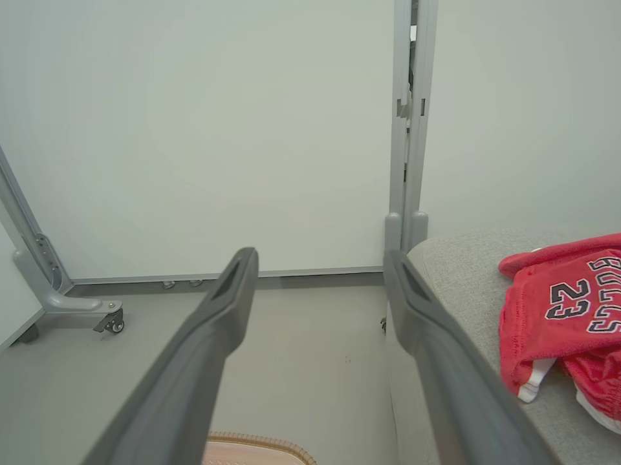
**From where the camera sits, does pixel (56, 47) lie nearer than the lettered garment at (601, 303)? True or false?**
false

